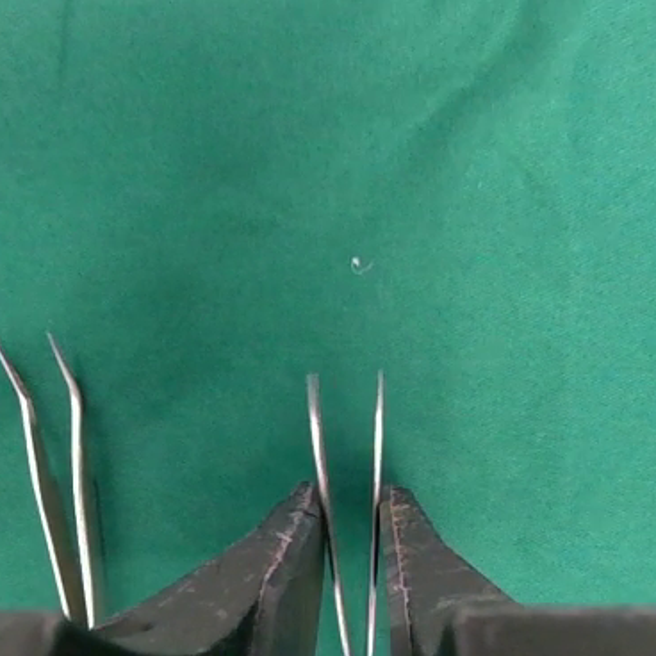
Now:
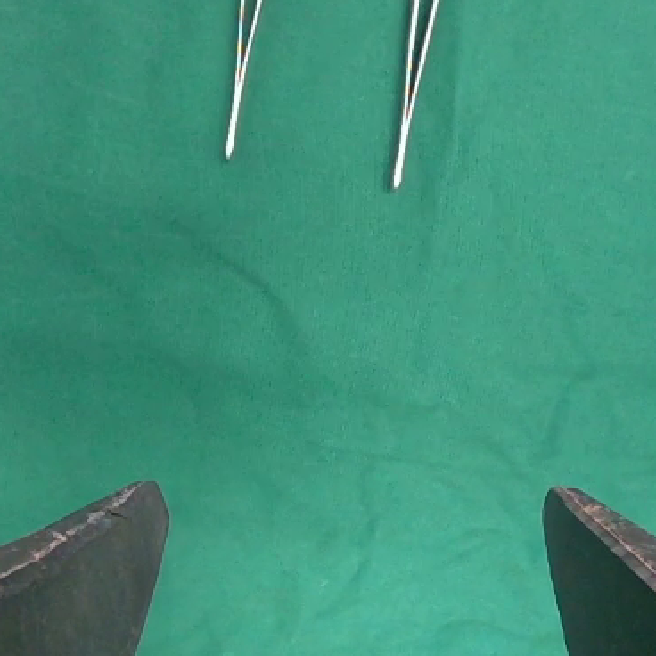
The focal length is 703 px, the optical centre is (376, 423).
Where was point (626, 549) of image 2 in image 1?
on the gripper
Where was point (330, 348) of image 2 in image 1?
out of view
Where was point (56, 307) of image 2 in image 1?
out of view
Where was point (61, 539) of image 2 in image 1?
on the gripper
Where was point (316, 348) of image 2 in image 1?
out of view
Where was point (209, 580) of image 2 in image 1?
out of view
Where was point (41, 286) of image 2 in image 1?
out of view
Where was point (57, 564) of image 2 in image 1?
on the gripper
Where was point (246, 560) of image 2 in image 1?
out of view
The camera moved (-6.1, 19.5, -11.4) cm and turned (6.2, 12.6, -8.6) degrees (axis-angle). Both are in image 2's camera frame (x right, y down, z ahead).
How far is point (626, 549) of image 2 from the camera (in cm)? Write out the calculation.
In image 1: it moves with the camera, so can't triangulate
Estimated depth ≈ 10.4 cm
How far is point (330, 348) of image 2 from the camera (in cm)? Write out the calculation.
In image 1: out of view, so can't triangulate
Estimated depth ≈ 29.1 cm
